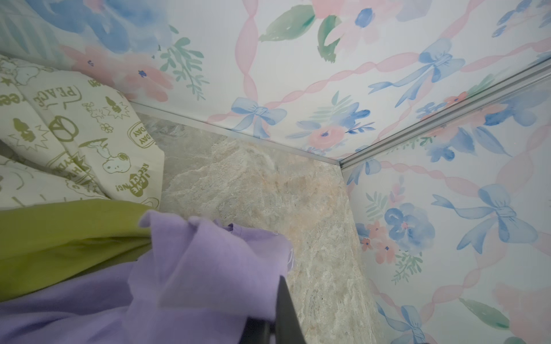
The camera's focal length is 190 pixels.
nearer the camera? pixel (x=327, y=129) or pixel (x=263, y=29) pixel (x=263, y=29)
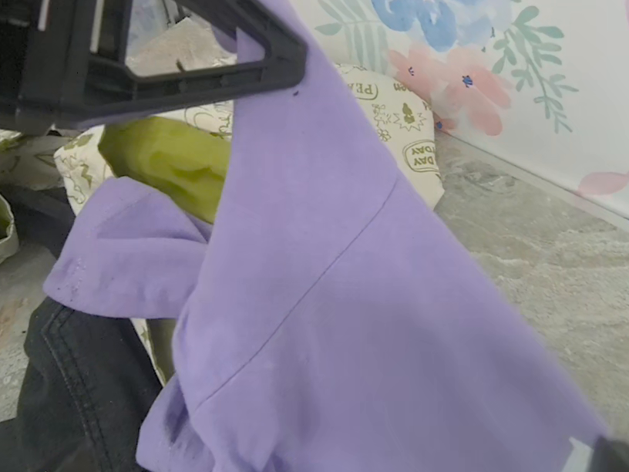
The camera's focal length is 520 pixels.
nearer the camera? pixel (x=17, y=62) or pixel (x=280, y=85) pixel (x=17, y=62)
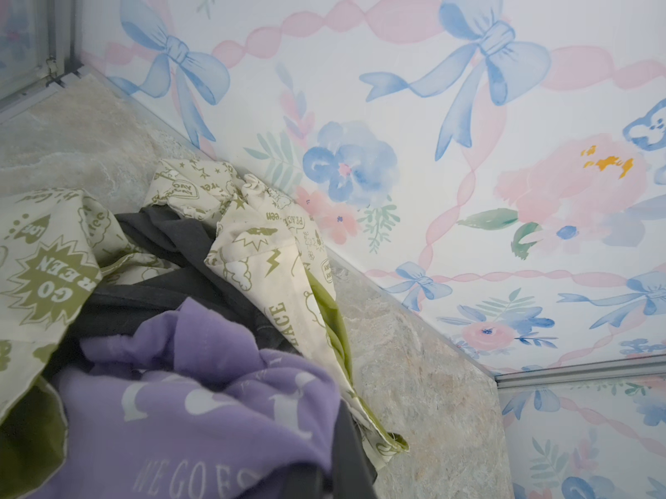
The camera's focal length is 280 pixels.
nearer the camera? pixel (x=78, y=116) or pixel (x=355, y=478) pixel (x=355, y=478)
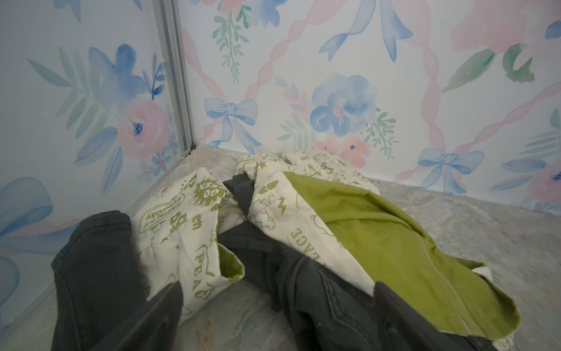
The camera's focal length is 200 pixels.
nearer the camera? pixel (x=396, y=174) or pixel (x=304, y=261) pixel (x=304, y=261)
